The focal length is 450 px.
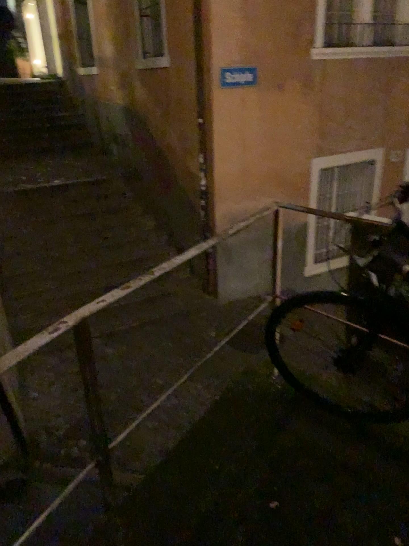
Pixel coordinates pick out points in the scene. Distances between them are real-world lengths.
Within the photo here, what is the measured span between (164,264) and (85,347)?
13.7 inches

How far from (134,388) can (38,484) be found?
4.85 ft

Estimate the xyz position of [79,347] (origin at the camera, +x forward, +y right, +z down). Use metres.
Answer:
(1.14, -0.32, 0.20)

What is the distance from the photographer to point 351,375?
1.96 meters

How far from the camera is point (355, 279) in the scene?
1.69 meters

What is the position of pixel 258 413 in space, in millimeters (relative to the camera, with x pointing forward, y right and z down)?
(2053, 247, 669)

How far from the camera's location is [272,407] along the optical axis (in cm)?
209

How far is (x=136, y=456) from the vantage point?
3.53 meters

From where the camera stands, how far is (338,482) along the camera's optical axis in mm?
1676

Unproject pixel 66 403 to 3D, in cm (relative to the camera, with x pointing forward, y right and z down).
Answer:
(435, -133, 131)

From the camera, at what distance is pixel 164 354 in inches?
196

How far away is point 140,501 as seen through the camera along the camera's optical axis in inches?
65.2

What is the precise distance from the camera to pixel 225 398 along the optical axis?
2.12 meters

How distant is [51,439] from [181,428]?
3.67 ft

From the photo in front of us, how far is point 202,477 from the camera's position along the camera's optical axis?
1725 mm
